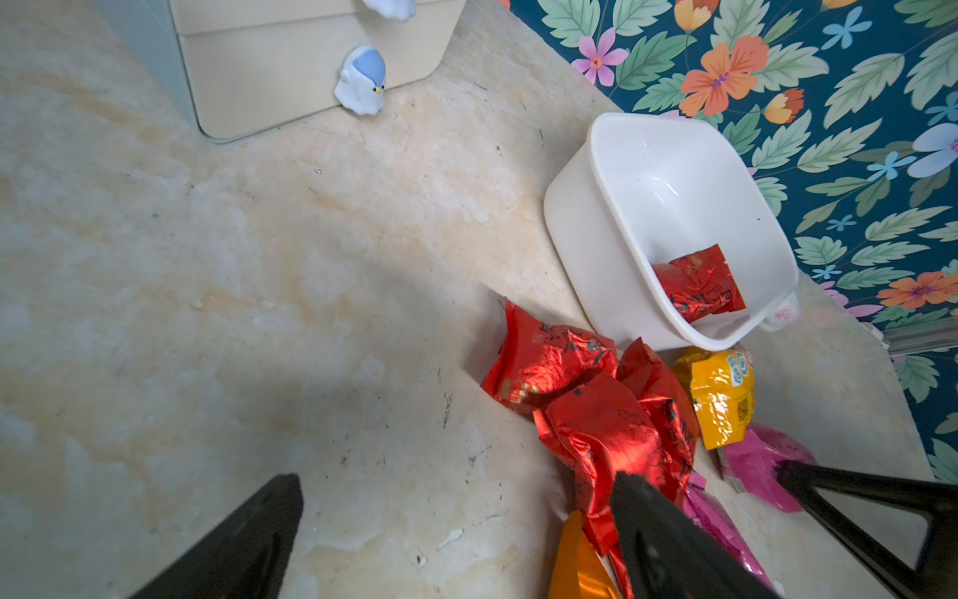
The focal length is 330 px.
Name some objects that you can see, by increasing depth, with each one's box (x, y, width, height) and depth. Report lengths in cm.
- red foil packet: [534, 372, 132, 184], 16.5 cm
- red foil packet: [481, 300, 136, 114], 17.9 cm
- red foil packet: [617, 338, 85, 169], 18.9 cm
- yellow foil packet: [672, 346, 83, 104], 20.9 cm
- red foil packet: [653, 245, 93, 78], 25.7 cm
- white plastic bin: [544, 113, 254, 237], 34.4 cm

